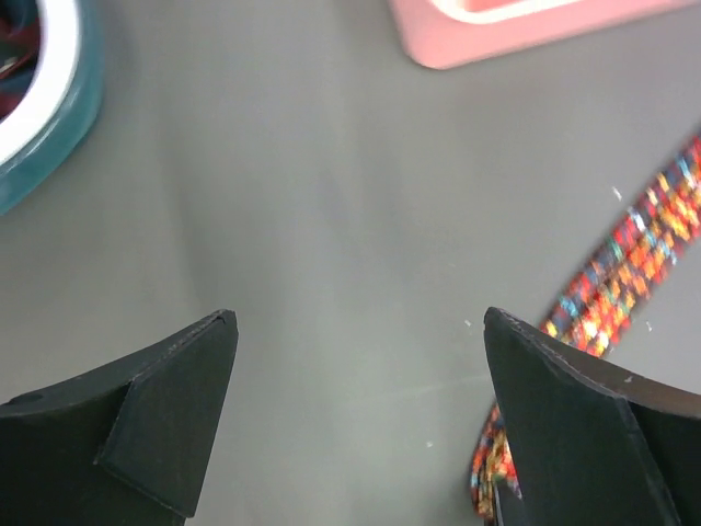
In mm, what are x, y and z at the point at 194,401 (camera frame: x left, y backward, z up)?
(43, -113, -37)

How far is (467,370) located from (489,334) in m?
0.183

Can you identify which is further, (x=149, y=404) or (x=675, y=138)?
(x=675, y=138)

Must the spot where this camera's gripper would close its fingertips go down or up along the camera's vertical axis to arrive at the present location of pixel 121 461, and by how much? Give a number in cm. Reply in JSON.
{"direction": "down", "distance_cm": 1.8}

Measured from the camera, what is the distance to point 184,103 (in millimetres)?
291

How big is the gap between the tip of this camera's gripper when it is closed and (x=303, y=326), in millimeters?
159

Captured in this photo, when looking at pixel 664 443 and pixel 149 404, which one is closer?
pixel 664 443

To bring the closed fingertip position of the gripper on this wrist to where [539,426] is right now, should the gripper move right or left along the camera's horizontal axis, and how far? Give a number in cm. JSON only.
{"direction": "right", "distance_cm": 4.4}

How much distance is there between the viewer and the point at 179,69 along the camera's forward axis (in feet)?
0.952

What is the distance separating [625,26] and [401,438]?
36.0cm

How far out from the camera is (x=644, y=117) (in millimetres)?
332

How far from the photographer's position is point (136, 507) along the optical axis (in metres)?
0.085

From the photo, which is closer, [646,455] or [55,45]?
[646,455]

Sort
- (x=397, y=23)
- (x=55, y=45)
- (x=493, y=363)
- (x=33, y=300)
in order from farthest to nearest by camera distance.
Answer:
(x=397, y=23)
(x=33, y=300)
(x=55, y=45)
(x=493, y=363)

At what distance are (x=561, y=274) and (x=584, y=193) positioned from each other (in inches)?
2.56

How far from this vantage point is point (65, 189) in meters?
0.283

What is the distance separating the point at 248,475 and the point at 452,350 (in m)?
0.170

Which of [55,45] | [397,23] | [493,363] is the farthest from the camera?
[397,23]

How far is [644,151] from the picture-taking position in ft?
1.090

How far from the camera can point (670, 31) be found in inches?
13.16

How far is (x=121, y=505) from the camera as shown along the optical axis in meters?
0.080

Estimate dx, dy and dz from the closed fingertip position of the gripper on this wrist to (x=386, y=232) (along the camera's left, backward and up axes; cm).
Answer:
(-2.1, -16.0, 4.1)

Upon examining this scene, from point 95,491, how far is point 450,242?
0.895 ft

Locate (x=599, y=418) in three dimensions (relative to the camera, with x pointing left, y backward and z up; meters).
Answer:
(-0.044, -0.077, -0.028)

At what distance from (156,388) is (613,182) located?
0.351 metres

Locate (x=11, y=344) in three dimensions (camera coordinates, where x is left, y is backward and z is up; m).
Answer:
(0.228, -0.280, -0.053)

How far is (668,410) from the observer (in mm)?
63
